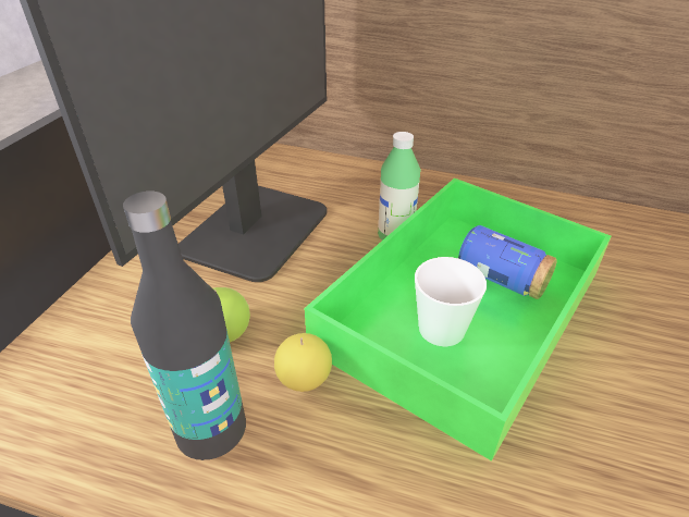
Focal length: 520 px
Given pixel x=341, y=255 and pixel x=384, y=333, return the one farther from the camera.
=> Pixel x=341, y=255
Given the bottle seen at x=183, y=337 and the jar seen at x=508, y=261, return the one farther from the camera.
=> The jar
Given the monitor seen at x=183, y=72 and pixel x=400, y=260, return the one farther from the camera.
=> Pixel x=400, y=260
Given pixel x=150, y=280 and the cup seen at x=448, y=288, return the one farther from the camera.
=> The cup seen at x=448, y=288
